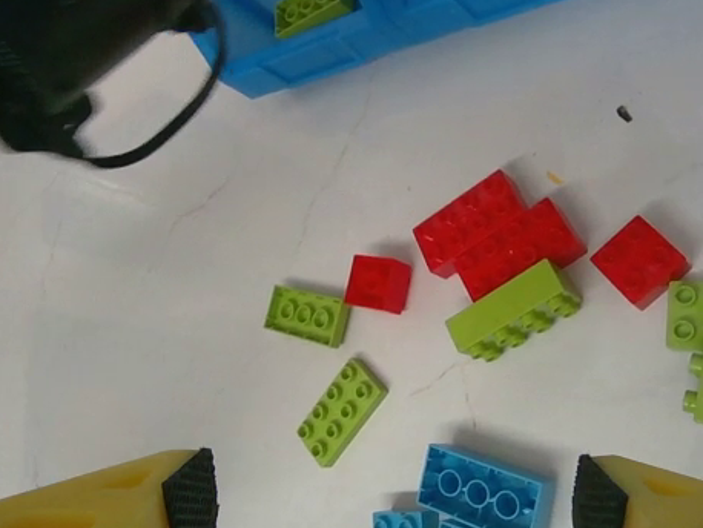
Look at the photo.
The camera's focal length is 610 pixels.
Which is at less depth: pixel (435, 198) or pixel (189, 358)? Pixel (435, 198).
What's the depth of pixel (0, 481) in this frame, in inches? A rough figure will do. Roughly 25 inches.
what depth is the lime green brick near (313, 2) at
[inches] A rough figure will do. Roughly 18 inches.
